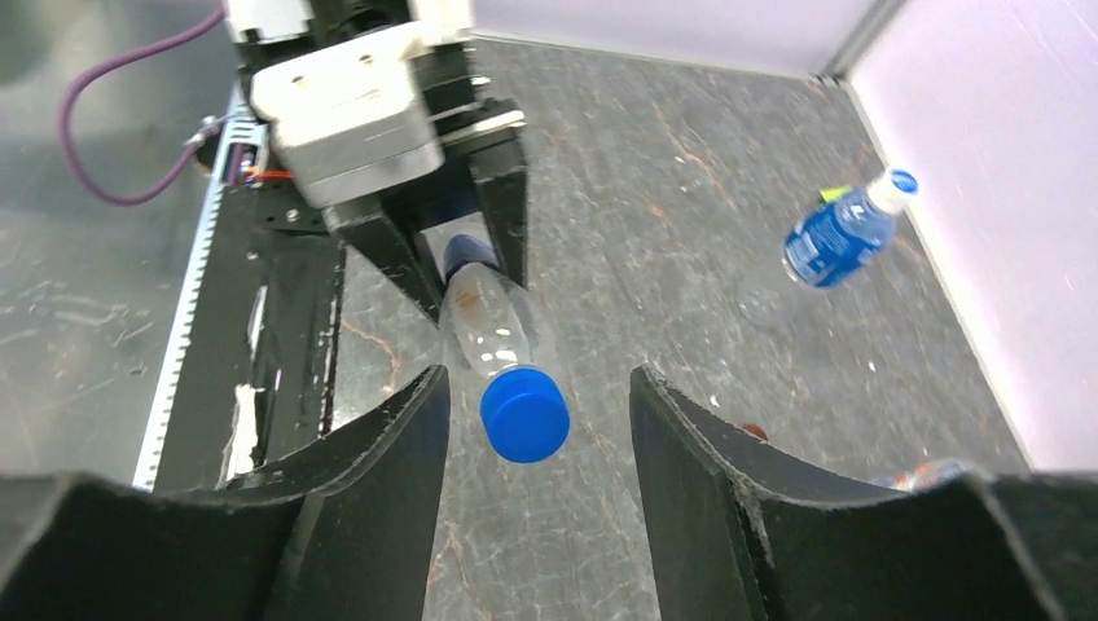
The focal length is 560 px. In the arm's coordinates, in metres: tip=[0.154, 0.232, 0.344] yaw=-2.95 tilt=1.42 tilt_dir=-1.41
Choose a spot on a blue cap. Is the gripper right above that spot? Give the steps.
Blue cap: at (523, 408)
Where the gripper would land: (508, 431)
Gap right in the picture ≈ 0.004 m
Gap up in the picture ≈ 0.006 m
Picture right, in the arm's axes = (cos(yaw), sin(yaw)) = (cos(-2.95), sin(-2.95)) = (-0.982, -0.190)
Picture up, in the arm's axes = (-sin(yaw), cos(yaw)) = (0.190, -0.982)
Move = gap right × picture right + gap up × picture up = 0.004 × (-0.982, -0.190) + 0.006 × (0.190, -0.982) = (-0.003, -0.007) m
New position = tip + move = (0.154, 0.232) + (-0.003, -0.007) = (0.151, 0.225) m
Distance to move = √((-0.003)² + (-0.007)²) = 0.008 m
Lined up (within 0.02 m)? 0.008 < 0.02, so yes
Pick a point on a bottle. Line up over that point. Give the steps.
Bottle: at (840, 236)
Where the gripper would land: (508, 431)
Gap right in the picture ≈ 0.290 m
Gap up in the picture ≈ 0.226 m
Picture right, in the arm's axes = (cos(yaw), sin(yaw)) = (cos(-2.95), sin(-2.95)) = (-0.982, -0.190)
Picture up, in the arm's axes = (-sin(yaw), cos(yaw)) = (0.190, -0.982)
Move = gap right × picture right + gap up × picture up = 0.290 × (-0.982, -0.190) + 0.226 × (0.190, -0.982) = (-0.242, -0.277) m
New position = tip + move = (0.154, 0.232) + (-0.242, -0.277) = (-0.088, -0.045) m
Distance to move = √((-0.242)² + (-0.277)²) = 0.368 m
Lined up to begin with (within 0.02 m)? 0.368 ≥ 0.02, so no
